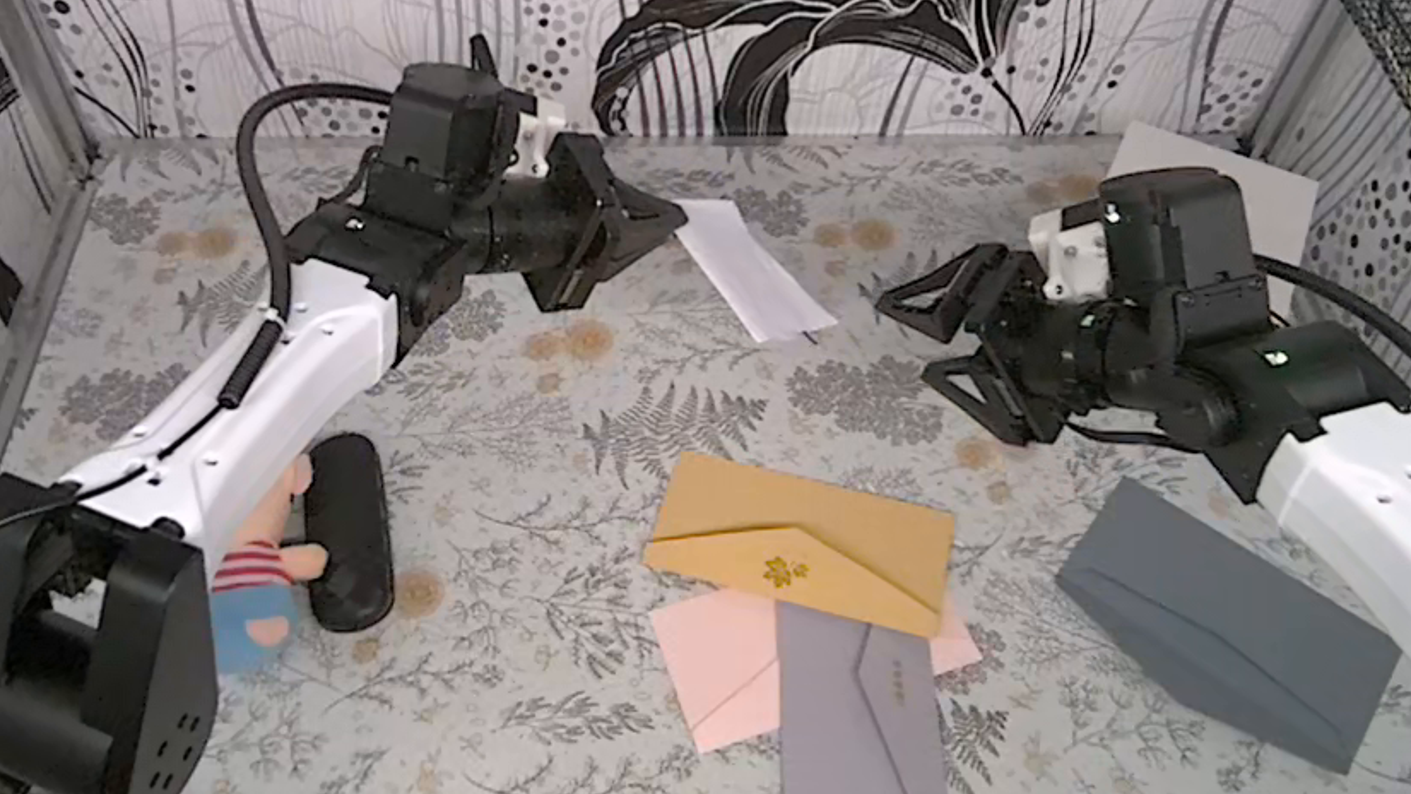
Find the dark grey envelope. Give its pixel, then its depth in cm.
(1232, 635), 90.5 cm
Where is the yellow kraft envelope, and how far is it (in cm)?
(756, 534), 95.8 cm
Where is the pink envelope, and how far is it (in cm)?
(722, 645), 91.2 cm
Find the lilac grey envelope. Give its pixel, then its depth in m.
(861, 705), 0.869 m
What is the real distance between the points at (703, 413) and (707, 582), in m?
0.153
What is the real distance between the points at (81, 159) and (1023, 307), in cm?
94.3
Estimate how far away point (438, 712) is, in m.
0.884
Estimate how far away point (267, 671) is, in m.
0.899
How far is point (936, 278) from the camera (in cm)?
75.4
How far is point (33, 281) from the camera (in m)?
1.195
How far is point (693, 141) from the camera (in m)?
1.271
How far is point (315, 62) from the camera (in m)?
1.193
